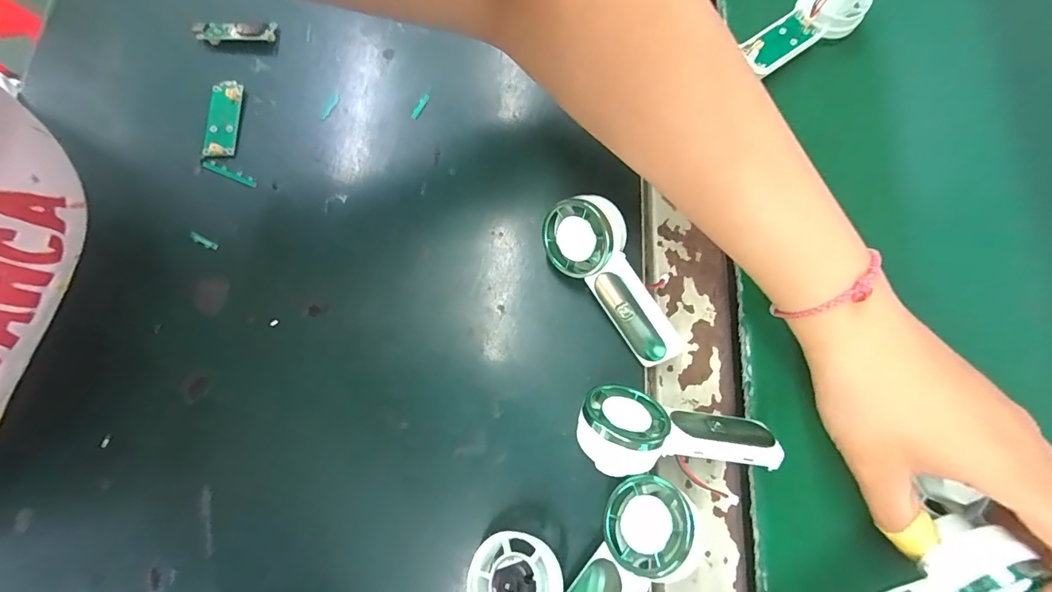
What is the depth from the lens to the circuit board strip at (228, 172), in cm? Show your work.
Edges: (201, 161), (257, 185)
Actual span across the line of sight ≈ 3.6 cm
Span in pixels = √((257 − 201)² + (185 − 161)²) = 61 px
Focal length ≈ 460 px
Distance = focal length × actual span / span in pixels = 460 × 3.6 / 61 = 27.1 cm
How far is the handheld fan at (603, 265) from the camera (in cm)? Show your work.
Edges: (567, 198), (648, 367)
Actual span across the line of sight ≈ 9.4 cm
Span in pixels = √((648 − 567)² + (367 − 198)²) = 187 px
Distance = focal length × actual span / span in pixels = 460 × 9.4 / 187 = 23.1 cm
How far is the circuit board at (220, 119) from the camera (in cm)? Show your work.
Edges: (229, 80), (217, 158)
Actual span across the line of sight ≈ 4.8 cm
Span in pixels = √((229 − 217)² + (158 − 80)²) = 79 px
Distance = focal length × actual span / span in pixels = 460 × 4.8 / 79 = 27.9 cm
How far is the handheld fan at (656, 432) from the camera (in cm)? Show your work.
Edges: (578, 415), (779, 468)
Actual span across the line of sight ≈ 9.5 cm
Span in pixels = √((779 − 578)² + (468 − 415)²) = 208 px
Distance = focal length × actual span / span in pixels = 460 × 9.5 / 208 = 21.0 cm
